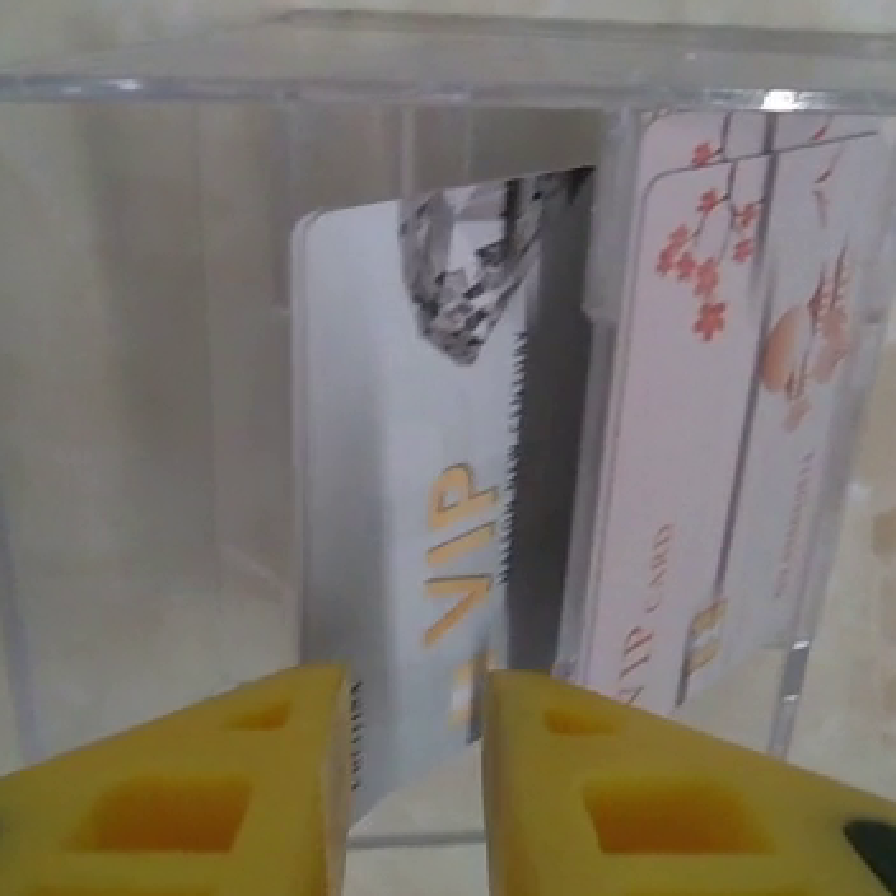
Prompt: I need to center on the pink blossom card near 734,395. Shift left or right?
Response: Right

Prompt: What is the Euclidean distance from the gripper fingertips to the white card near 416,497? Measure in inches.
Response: 1.4 inches

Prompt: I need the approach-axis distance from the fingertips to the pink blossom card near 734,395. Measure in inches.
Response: 1.9 inches

